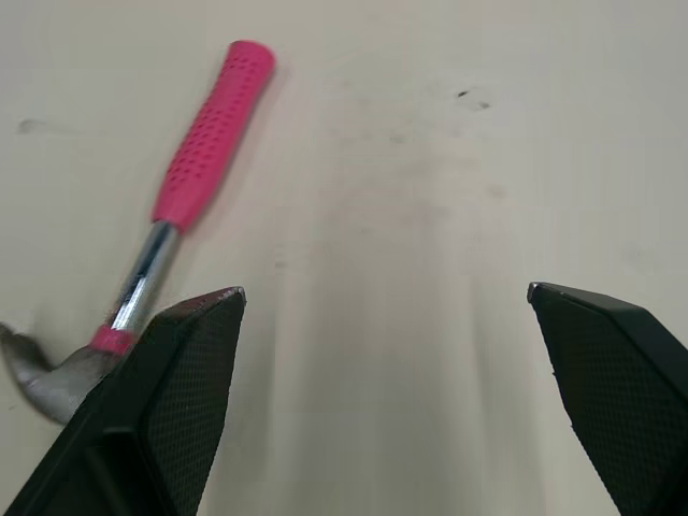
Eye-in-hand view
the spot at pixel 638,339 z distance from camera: 65mm
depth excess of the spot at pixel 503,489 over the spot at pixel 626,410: 53mm
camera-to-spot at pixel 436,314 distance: 149mm
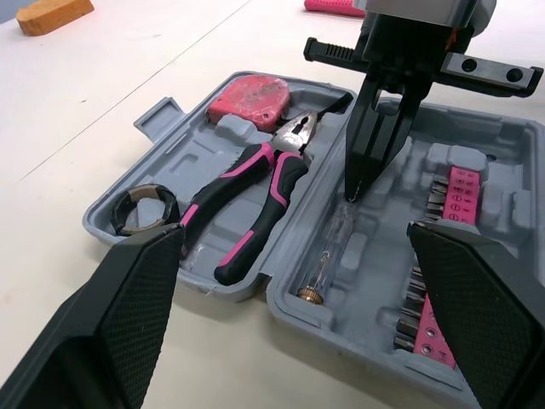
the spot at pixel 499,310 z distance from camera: 63mm
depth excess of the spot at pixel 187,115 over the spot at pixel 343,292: 84mm
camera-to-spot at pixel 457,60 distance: 156mm
